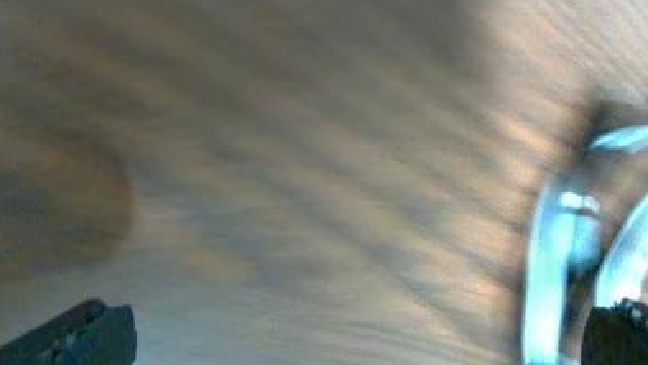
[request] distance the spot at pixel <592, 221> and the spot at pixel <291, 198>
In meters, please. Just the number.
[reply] 0.119
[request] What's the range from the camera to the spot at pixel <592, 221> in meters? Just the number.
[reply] 0.187
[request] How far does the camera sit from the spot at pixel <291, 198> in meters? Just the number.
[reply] 0.133
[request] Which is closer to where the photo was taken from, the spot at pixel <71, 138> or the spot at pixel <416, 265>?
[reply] spot at pixel <71, 138>
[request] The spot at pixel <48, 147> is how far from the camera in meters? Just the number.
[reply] 0.107
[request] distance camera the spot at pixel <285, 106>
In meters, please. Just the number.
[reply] 0.127
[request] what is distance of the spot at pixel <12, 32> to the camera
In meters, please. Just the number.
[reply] 0.101
